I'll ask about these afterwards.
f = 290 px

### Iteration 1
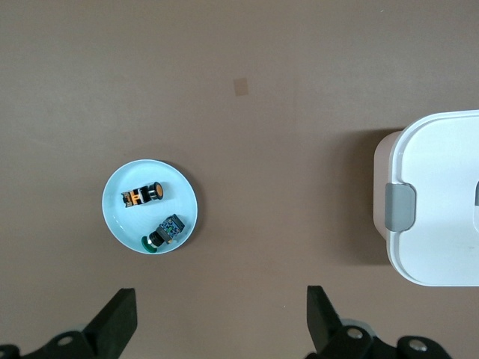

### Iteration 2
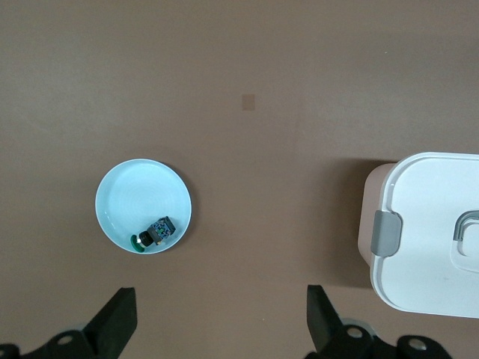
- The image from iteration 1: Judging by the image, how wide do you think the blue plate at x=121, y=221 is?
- 18.7 centimetres
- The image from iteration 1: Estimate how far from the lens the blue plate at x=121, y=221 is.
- 57.3 centimetres
